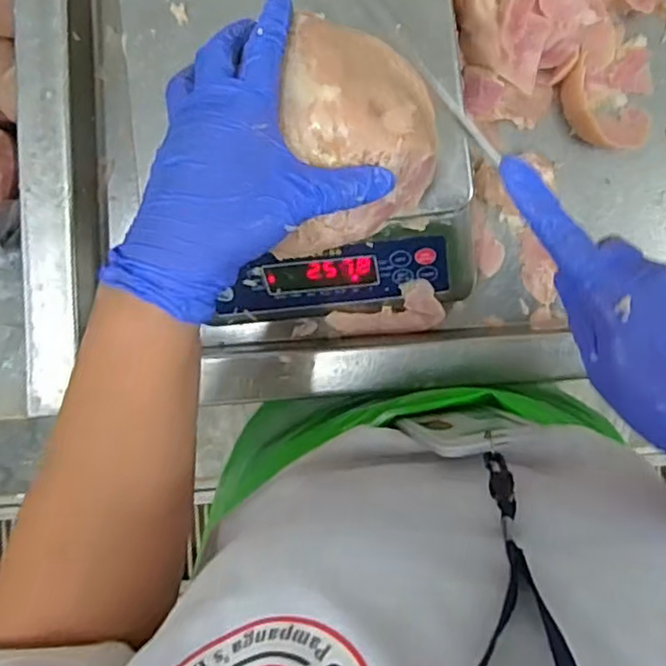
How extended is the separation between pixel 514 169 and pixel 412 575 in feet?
0.605

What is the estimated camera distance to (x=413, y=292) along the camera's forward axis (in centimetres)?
50.2

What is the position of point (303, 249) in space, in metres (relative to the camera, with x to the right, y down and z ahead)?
(-0.015, -0.053, 0.389)

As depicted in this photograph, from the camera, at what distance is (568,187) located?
50.9 cm

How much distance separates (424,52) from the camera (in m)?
0.404

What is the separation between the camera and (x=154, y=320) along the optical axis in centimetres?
31.1

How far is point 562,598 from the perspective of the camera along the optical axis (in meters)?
0.256

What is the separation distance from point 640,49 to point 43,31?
1.599ft

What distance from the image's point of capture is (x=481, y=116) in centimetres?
49.7

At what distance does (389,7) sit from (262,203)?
0.624 ft

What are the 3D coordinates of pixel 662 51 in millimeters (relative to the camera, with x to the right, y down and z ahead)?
(292, -248, 487)

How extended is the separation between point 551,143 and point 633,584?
0.366 meters

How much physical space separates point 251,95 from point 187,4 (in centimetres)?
14.3

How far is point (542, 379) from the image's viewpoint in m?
0.485

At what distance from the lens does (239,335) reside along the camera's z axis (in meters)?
0.565

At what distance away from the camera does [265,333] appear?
55.8 centimetres

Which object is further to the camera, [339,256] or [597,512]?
[339,256]

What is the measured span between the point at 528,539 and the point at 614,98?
1.286 ft

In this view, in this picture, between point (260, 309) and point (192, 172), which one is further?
point (260, 309)

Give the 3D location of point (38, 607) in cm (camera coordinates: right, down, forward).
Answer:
(-12.5, 11.5, 34.8)

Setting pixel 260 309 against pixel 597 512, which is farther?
pixel 260 309
